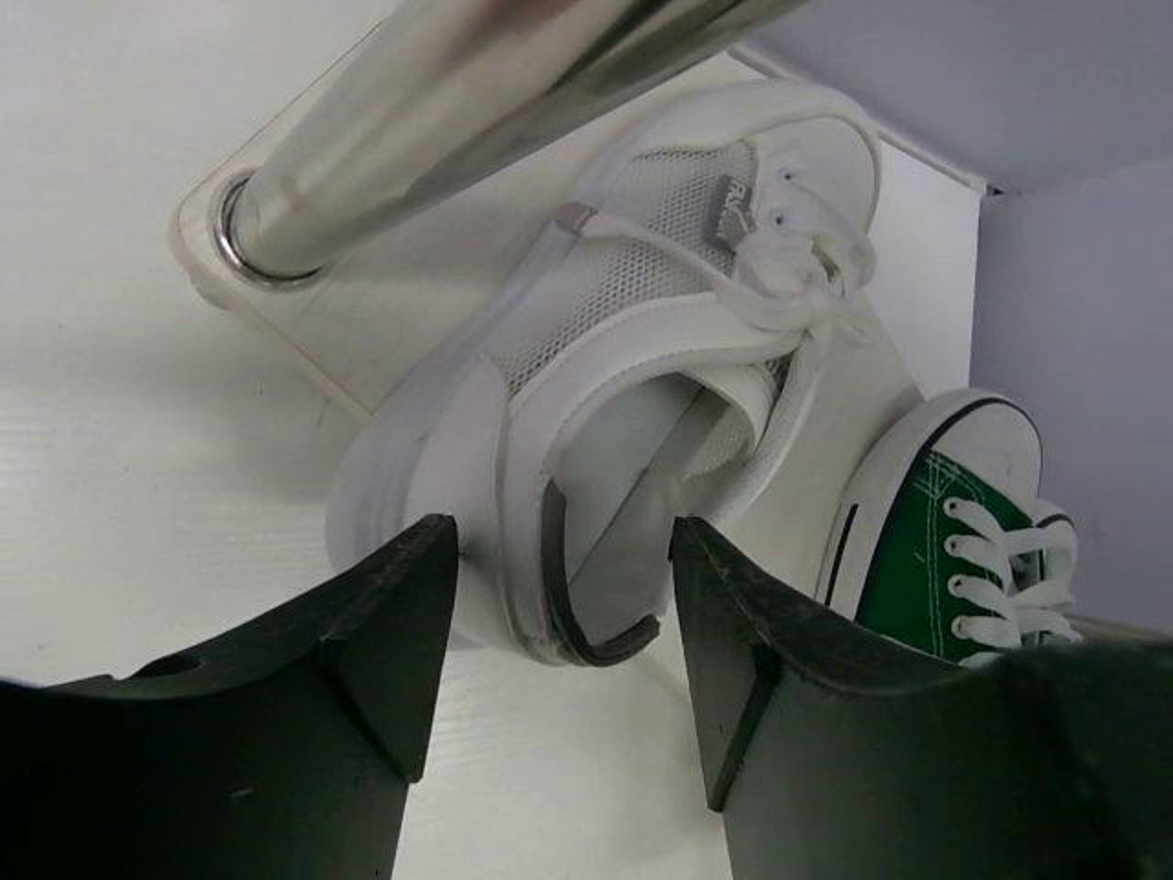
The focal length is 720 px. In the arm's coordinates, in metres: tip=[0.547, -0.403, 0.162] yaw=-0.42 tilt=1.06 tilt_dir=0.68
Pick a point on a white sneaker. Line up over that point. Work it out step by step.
White sneaker: at (693, 352)
Where the gripper would land: (563, 528)
Error right in the image ≈ 0.031 m
Error up in the image ≈ 0.038 m
Image right, in the arm's axes = (cos(yaw), sin(yaw)) = (cos(-0.42), sin(-0.42)) = (0.913, -0.408)
Image up, in the arm's axes = (-sin(yaw), cos(yaw)) = (0.408, 0.913)
Move = error right * image right + error up * image up = 0.031 * (0.913, -0.408) + 0.038 * (0.408, 0.913) = (0.044, 0.022) m
Goal = tip + move = (0.547, -0.403) + (0.044, 0.022) = (0.591, -0.381) m
Length of the move = sqrt(0.044^2 + 0.022^2) = 0.049 m
Lined up before moving (within 0.02 m)? 0.049 >= 0.02, so no
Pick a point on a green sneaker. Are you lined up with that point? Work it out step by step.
Green sneaker: at (950, 560)
Where the gripper would land: (563, 528)
Error right in the image ≈ 0.214 m
Error up in the image ≈ -0.031 m
Image right, in the arm's axes = (cos(yaw), sin(yaw)) = (cos(-0.42), sin(-0.42)) = (0.913, -0.408)
Image up, in the arm's axes = (-sin(yaw), cos(yaw)) = (0.408, 0.913)
Move = error right * image right + error up * image up = 0.214 * (0.913, -0.408) + (-0.031) * (0.408, 0.913) = (0.183, -0.116) m
Goal = tip + move = (0.547, -0.403) + (0.183, -0.116) = (0.730, -0.519) m
Length of the move = sqrt(0.183^2 + (-0.116)^2) = 0.217 m
Lined up (within 0.02 m)? 0.217 >= 0.02, so no
